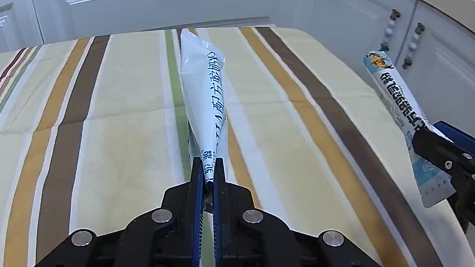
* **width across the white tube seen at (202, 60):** 0.023 meters
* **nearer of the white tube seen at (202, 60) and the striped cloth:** the white tube
